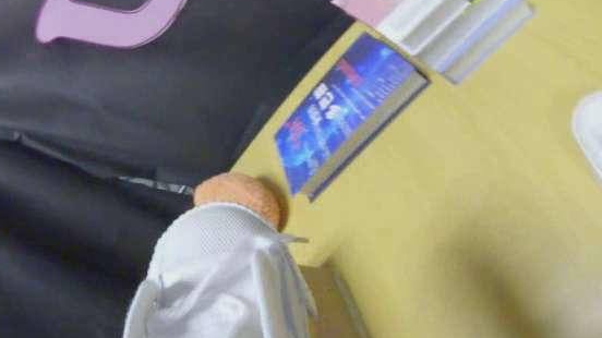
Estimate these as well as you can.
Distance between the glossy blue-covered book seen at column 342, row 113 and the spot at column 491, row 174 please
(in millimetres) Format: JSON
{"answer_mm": 242}
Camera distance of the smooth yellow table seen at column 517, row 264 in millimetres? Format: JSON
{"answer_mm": 268}
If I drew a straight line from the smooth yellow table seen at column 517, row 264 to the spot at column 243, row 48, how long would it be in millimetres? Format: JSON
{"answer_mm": 730}
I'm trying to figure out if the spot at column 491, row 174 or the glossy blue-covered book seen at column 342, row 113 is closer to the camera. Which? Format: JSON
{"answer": "spot at column 491, row 174"}
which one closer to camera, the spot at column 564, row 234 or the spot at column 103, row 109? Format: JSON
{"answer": "spot at column 564, row 234"}
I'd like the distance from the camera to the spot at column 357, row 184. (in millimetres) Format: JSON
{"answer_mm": 485}
